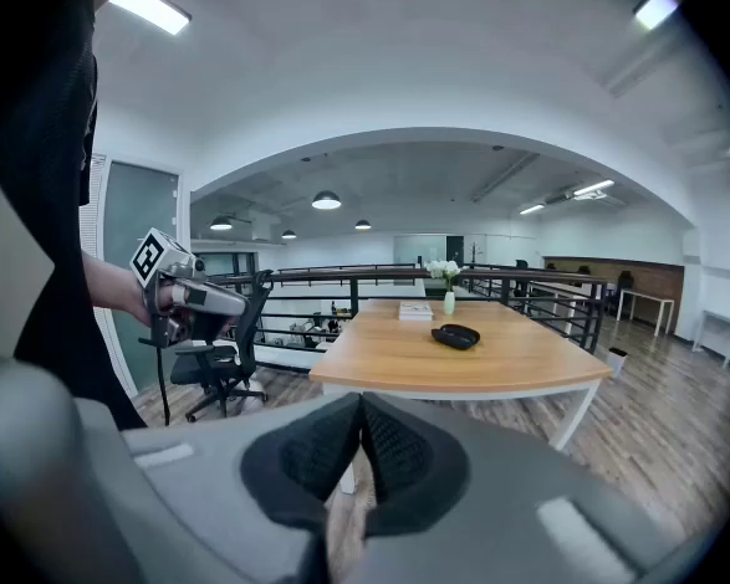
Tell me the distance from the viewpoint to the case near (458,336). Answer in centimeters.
The camera is 67.8 centimeters from the case near (458,336).
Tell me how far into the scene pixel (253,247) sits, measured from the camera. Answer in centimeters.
The camera is 553.9 centimeters from pixel (253,247).
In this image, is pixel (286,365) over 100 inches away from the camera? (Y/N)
N
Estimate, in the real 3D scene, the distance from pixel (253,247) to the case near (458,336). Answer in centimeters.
The distance is about 652.2 centimeters.
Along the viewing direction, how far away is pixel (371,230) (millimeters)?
The depth is 6208 millimeters.
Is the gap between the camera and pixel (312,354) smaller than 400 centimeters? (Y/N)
Y
